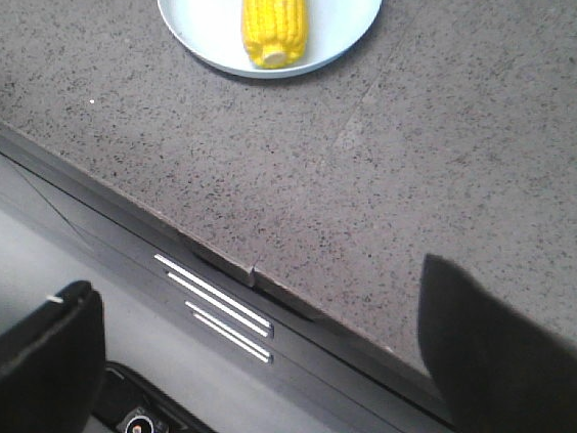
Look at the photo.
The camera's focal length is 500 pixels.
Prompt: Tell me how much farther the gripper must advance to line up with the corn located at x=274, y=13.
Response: Something like 28.1 centimetres.

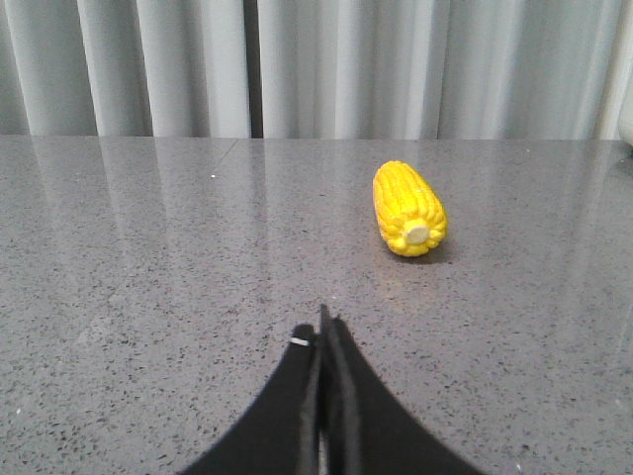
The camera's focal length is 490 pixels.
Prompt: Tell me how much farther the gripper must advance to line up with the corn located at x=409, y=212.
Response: Something like 23.7 centimetres.

